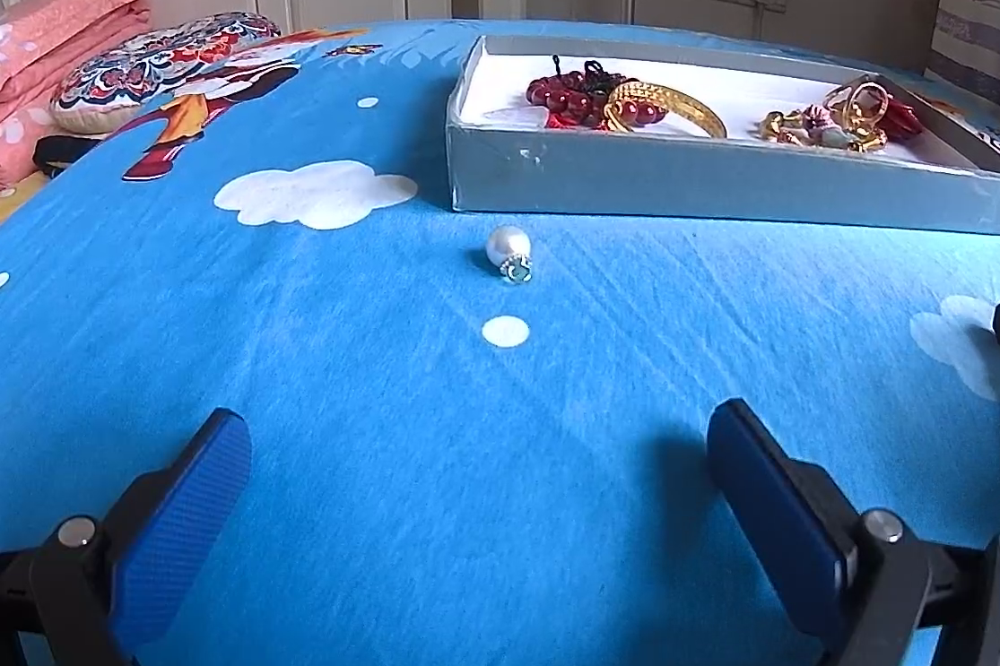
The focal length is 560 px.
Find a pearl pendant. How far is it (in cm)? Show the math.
Position in the image: (508, 246)
Opposite edges: (508, 225), (508, 281)
Span in pixels = 281 - 225 = 56 px
Actual span: about 1.7 cm
Depth = focal length * actual span / span in pixels = 560 * 1.7 / 56 = 17.0 cm
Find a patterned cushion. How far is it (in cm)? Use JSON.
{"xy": [109, 89], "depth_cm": 57.5}
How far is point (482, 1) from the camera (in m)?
0.83
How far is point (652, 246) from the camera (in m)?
0.18
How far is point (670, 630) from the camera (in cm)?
8.0
